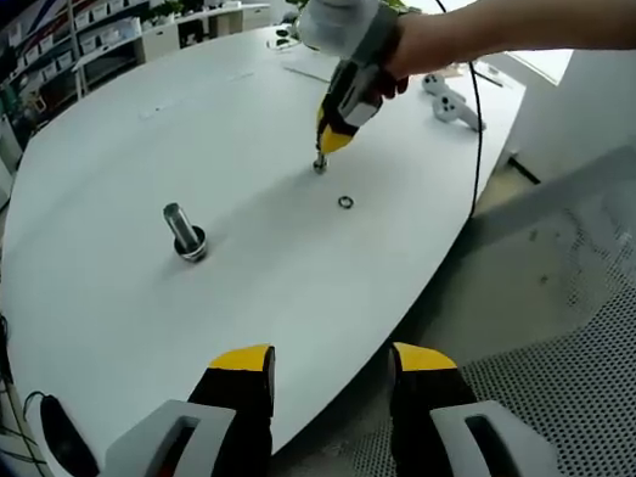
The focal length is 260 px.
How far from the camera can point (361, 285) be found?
249mm

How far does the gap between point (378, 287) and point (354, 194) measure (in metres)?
0.13

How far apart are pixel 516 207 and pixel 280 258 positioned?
29.1 cm

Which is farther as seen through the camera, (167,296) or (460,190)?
(460,190)

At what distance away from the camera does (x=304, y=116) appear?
1.364 ft

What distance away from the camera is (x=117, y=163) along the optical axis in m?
0.33

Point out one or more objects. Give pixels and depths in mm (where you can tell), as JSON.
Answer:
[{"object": "thin threaded stud", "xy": [319, 163], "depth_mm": 325}, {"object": "black cable", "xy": [479, 146]}, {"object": "mesh chair", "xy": [603, 341]}, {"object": "white controller", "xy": [451, 101], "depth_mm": 435}, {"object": "thick bolt", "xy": [183, 235], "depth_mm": 219}, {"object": "white table", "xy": [141, 133], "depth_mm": 381}]

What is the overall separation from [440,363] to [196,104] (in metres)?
0.57

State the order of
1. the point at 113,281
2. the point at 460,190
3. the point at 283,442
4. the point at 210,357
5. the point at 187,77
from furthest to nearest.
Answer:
1. the point at 187,77
2. the point at 460,190
3. the point at 113,281
4. the point at 210,357
5. the point at 283,442

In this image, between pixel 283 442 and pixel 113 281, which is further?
pixel 113 281

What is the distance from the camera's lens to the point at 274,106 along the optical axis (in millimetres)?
432

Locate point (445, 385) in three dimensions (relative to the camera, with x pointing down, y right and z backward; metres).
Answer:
(0.051, 0.043, -0.070)

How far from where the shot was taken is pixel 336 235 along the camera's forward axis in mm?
280

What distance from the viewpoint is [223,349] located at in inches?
8.03

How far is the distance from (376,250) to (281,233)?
0.341ft

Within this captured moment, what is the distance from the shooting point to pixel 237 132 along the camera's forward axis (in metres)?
0.38

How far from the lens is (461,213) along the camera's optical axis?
31.5 centimetres

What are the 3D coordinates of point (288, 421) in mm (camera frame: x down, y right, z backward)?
(152, -26, -174)
